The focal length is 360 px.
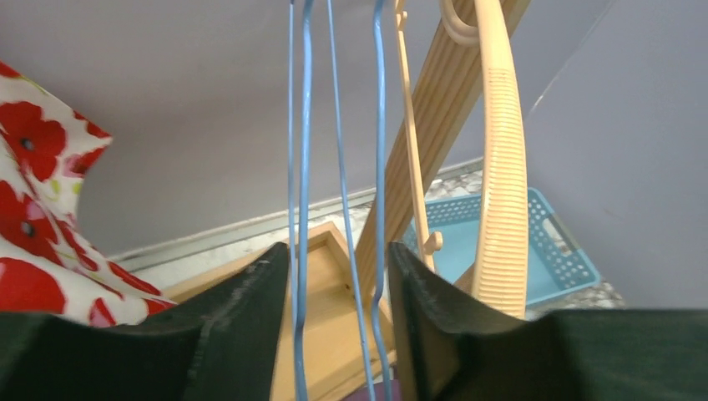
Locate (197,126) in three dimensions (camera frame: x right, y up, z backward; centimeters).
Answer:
(-19.1, 9.3, -42.9)

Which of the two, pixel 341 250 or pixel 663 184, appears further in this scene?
pixel 663 184

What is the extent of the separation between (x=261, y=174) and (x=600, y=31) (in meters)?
0.657

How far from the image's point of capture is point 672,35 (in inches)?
22.31

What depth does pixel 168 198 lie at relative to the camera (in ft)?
1.653

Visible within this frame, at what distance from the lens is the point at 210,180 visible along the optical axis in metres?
0.516

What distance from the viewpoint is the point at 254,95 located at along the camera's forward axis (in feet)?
1.413

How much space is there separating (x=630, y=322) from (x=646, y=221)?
2.689ft

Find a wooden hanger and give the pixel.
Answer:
(500, 166)

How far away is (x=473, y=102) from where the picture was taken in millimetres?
264

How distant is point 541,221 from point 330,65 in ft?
1.678

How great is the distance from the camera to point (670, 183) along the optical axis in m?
0.621

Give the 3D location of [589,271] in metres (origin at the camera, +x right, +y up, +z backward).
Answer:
(0.401, -0.114, -0.617)

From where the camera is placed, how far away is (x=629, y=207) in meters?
0.690

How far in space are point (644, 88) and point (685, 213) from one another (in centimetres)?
22.5

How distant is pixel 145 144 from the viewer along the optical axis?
0.414 metres

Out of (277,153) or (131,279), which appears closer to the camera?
(131,279)

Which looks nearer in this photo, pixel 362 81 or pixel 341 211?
pixel 362 81
